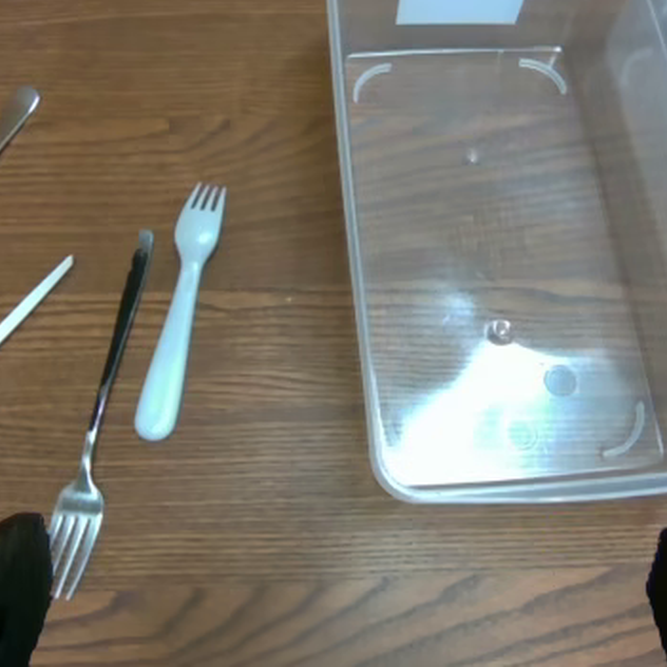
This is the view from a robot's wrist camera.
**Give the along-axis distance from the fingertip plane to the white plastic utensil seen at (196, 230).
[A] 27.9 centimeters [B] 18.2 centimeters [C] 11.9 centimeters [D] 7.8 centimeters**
A

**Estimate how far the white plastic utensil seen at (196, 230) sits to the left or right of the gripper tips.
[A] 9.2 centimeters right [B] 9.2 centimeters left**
B

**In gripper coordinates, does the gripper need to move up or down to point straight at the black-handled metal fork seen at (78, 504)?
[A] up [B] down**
B

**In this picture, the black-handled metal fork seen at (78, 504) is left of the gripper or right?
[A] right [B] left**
B

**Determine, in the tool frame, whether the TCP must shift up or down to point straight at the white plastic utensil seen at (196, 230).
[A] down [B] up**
A

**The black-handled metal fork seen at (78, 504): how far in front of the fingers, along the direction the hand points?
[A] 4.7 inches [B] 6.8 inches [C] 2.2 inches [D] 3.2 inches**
B

